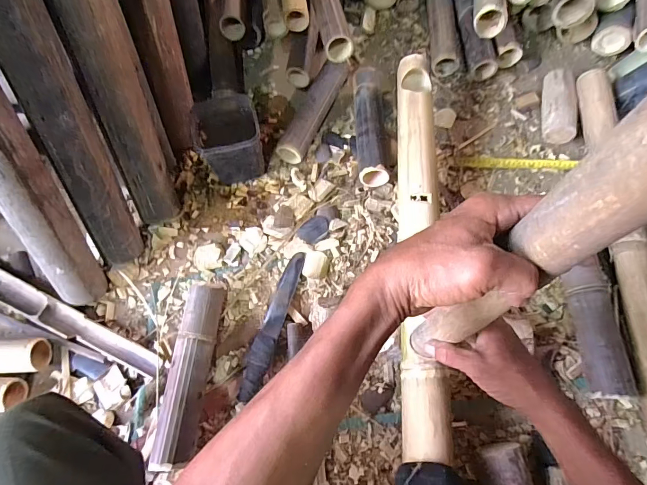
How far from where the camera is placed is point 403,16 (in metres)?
0.899

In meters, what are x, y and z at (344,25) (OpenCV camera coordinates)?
(0.036, -0.371, 0.645)

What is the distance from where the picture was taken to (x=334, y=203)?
713mm

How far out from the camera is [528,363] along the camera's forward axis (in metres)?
0.382

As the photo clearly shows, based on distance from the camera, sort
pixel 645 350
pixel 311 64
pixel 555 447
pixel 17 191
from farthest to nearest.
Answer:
1. pixel 311 64
2. pixel 645 350
3. pixel 17 191
4. pixel 555 447

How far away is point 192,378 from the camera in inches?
21.47

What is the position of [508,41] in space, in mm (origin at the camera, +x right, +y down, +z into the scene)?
(389, -423, 791)

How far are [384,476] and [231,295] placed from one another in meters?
0.364

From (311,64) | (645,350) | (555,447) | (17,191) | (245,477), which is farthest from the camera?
(311,64)

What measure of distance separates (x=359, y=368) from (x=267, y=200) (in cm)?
51.9

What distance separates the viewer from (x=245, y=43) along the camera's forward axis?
87.2cm

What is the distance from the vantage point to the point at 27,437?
339mm

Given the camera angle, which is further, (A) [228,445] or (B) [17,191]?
(B) [17,191]

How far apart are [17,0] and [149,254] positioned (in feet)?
1.281

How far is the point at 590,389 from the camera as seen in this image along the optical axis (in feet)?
1.824

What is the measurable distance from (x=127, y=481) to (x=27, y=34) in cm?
48.5

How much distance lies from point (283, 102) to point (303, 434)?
74.0 cm

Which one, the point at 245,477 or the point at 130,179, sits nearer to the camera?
the point at 245,477

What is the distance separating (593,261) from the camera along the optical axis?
1.968 ft

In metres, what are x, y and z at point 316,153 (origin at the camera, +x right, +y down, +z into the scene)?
(-0.013, -0.181, 0.761)

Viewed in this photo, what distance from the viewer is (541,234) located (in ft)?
0.739

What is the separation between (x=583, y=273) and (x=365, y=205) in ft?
1.237
